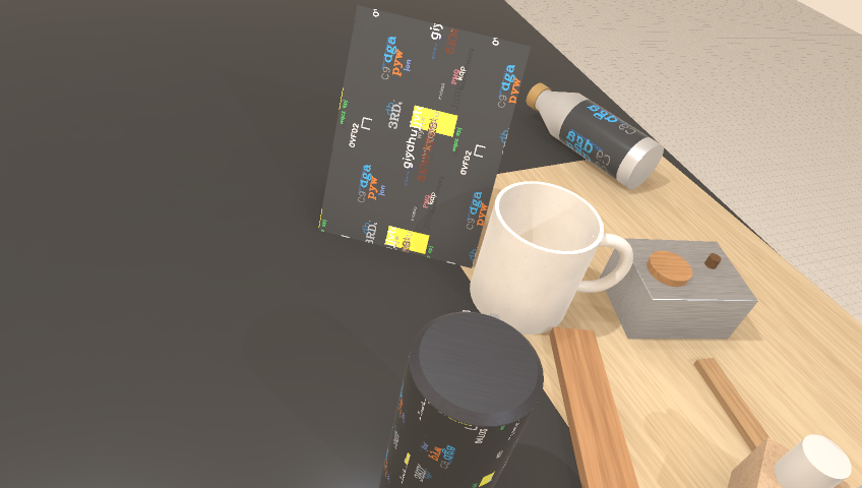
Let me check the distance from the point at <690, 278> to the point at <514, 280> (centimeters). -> 15
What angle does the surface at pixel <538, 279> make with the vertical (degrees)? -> 0
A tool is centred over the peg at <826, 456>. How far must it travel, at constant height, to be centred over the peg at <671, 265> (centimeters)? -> 17
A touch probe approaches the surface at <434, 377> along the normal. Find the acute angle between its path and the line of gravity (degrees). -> 0
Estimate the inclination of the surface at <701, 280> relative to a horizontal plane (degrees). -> 0
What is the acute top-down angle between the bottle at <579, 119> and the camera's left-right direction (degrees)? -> 51
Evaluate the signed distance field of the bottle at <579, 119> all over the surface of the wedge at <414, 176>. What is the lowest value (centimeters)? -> 16
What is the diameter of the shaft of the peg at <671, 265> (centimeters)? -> 3
